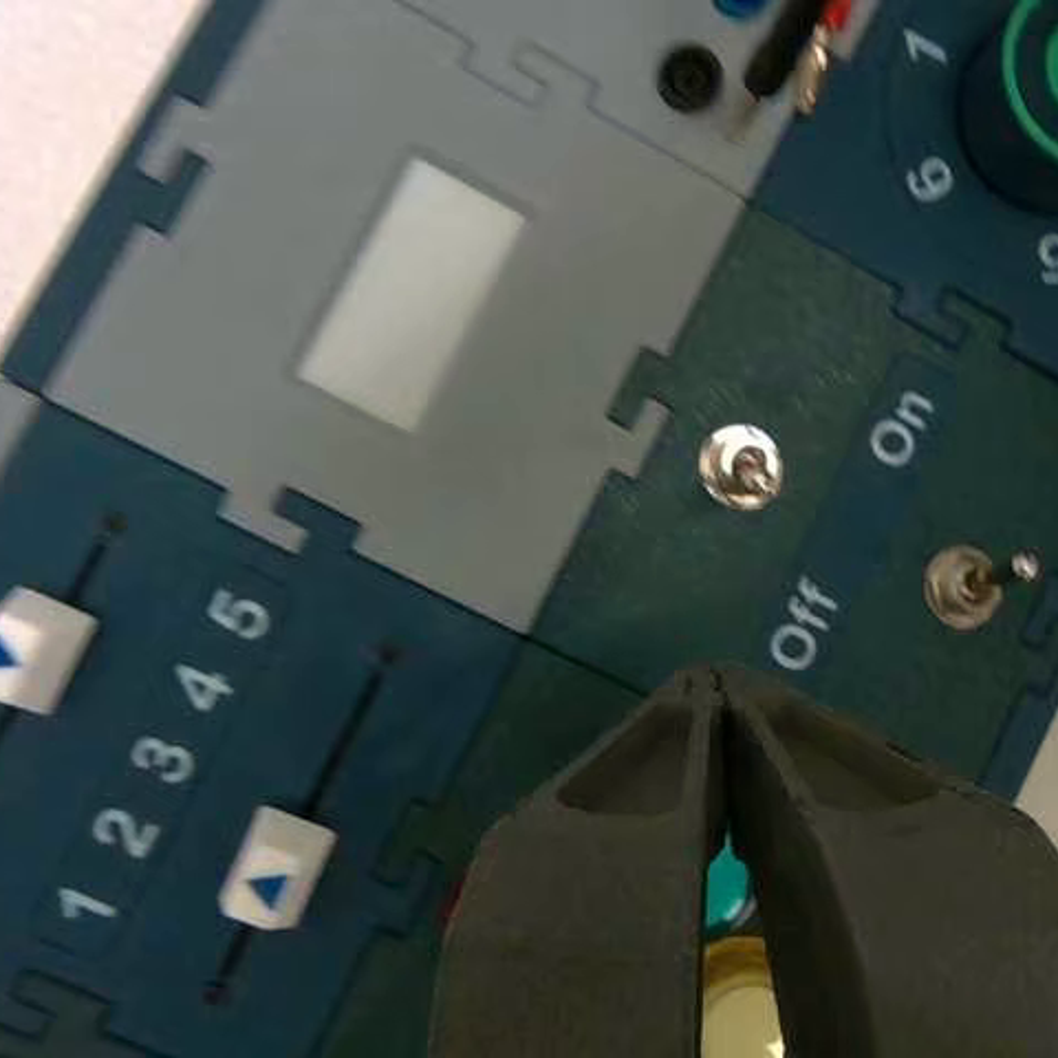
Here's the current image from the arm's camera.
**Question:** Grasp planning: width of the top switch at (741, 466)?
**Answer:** Probably around 17 millimetres.

